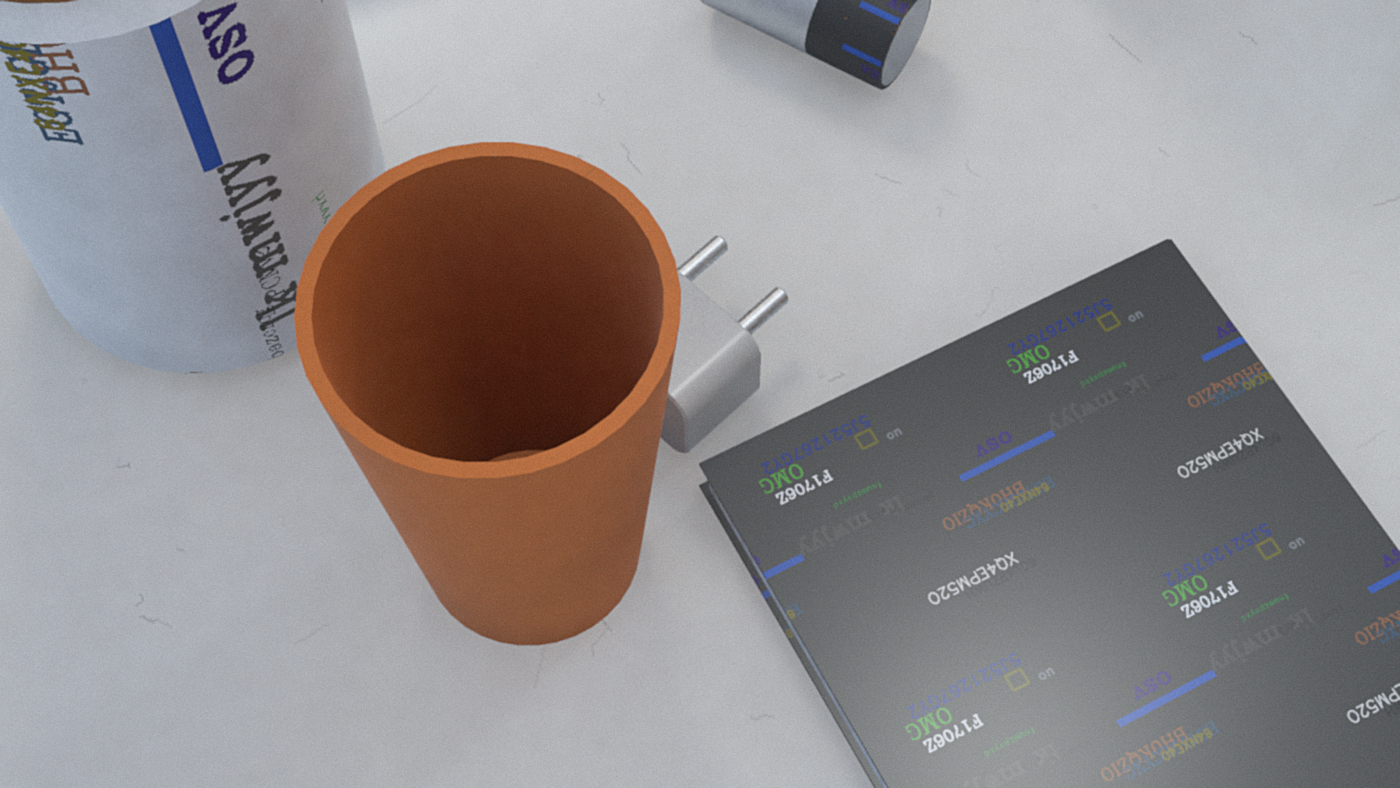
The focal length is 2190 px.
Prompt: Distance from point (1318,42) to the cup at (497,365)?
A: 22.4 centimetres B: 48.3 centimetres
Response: A: 22.4 centimetres

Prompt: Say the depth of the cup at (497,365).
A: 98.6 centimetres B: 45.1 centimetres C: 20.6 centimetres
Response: B: 45.1 centimetres

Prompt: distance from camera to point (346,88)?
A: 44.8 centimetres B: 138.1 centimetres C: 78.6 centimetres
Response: A: 44.8 centimetres

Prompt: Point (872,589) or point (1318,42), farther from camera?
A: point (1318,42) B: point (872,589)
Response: A: point (1318,42)

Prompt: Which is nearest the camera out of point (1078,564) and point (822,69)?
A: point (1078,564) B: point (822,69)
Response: A: point (1078,564)

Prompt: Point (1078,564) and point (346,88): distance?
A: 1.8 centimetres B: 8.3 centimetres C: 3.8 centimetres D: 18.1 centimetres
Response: D: 18.1 centimetres

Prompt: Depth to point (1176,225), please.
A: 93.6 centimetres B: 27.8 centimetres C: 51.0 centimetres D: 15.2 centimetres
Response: C: 51.0 centimetres

